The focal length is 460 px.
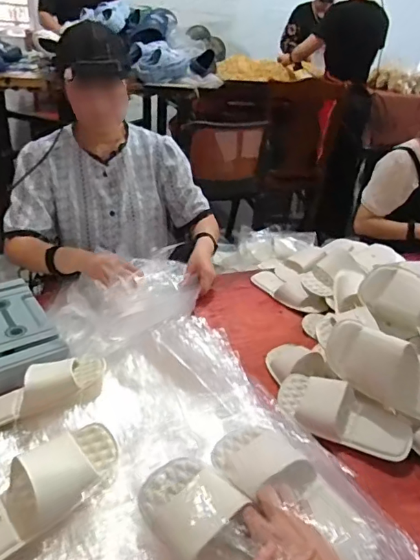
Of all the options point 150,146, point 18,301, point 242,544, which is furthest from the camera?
point 150,146

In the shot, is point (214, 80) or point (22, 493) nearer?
point (22, 493)

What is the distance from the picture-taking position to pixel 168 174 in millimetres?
1244

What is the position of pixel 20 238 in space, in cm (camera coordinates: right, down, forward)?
(-44.3, -10.1, 111.4)

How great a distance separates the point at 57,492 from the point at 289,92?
183.8 cm

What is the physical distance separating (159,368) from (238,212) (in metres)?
1.596

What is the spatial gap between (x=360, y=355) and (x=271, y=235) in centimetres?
69.6

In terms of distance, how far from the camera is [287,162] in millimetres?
2165

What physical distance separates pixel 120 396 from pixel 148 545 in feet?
0.838

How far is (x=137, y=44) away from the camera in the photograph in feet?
6.121

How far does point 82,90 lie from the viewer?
1.054 m

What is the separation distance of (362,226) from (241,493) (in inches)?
41.56

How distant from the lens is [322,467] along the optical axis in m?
0.593

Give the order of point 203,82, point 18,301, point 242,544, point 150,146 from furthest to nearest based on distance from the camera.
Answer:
point 203,82 > point 150,146 > point 18,301 > point 242,544

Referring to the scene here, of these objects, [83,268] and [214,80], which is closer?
[83,268]

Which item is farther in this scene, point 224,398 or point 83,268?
point 83,268

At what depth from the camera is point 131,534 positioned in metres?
0.567

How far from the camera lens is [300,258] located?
1.170 meters

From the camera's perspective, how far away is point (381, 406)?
0.781 metres

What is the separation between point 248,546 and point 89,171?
37.89 inches

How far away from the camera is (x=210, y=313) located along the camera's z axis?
1085 mm

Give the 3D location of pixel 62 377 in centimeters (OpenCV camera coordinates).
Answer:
(-23.2, 15.4, 75.1)

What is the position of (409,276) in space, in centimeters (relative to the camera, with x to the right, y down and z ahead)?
(39.3, -0.8, 86.9)
